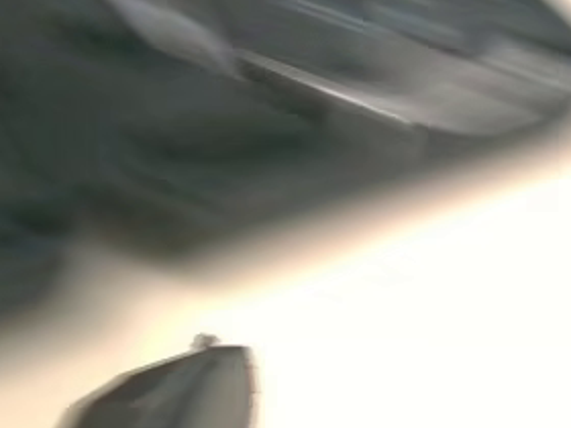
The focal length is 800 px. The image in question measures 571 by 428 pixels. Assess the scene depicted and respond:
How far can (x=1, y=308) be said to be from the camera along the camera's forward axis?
0.19 meters

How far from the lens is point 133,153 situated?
21.7cm

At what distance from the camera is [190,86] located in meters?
0.24

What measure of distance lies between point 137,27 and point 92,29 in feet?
0.04

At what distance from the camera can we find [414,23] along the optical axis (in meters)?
0.28

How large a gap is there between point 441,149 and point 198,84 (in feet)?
0.24

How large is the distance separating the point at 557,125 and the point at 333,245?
9.6cm

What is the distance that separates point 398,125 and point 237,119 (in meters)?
0.05

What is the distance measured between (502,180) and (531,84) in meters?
0.04

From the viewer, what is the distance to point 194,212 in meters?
0.21

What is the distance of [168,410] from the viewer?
0.248 feet

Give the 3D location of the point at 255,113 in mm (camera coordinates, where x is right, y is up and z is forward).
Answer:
(-8, 29, 238)

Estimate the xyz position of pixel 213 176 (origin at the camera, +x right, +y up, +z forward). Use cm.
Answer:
(-1.8, 1.0, 21.7)

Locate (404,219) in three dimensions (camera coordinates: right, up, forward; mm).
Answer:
(38, -1, 252)

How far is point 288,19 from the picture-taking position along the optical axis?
270 mm

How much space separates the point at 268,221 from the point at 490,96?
0.303ft

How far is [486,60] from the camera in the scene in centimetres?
27.6

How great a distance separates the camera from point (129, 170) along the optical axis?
213 millimetres
